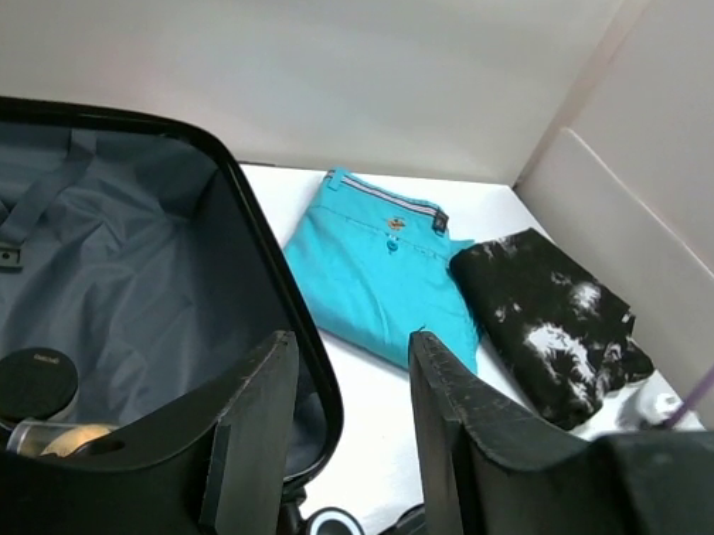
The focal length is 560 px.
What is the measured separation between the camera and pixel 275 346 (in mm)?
127

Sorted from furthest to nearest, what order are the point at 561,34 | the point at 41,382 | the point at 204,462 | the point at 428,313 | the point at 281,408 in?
the point at 561,34 → the point at 428,313 → the point at 41,382 → the point at 281,408 → the point at 204,462

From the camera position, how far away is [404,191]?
2.976 ft

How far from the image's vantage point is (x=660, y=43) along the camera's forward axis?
86.6 cm

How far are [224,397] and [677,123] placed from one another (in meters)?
0.948

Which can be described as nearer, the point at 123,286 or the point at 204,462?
the point at 204,462

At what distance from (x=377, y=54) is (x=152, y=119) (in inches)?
13.32

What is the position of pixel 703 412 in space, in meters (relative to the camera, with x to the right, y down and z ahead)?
(0.529, 0.221, 0.819)

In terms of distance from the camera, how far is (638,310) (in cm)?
90.3

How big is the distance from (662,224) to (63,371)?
2.806 feet

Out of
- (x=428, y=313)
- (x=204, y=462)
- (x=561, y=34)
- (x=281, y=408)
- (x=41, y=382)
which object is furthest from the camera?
(x=561, y=34)

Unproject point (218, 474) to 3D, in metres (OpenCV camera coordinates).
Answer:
(-0.019, 0.029, 0.076)

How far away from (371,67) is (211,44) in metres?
0.225

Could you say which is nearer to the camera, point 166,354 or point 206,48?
point 166,354

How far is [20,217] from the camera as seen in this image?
512mm

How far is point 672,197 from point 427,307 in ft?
1.563

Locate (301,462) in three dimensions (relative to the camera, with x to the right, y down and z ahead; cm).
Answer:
(-4.0, 13.9, 39.3)

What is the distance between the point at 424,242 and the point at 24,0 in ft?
1.723

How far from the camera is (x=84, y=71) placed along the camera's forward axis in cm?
62.7

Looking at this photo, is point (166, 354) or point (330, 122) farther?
point (330, 122)

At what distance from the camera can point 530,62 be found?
0.900 m

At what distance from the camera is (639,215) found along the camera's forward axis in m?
0.902

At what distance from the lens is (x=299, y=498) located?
0.442m
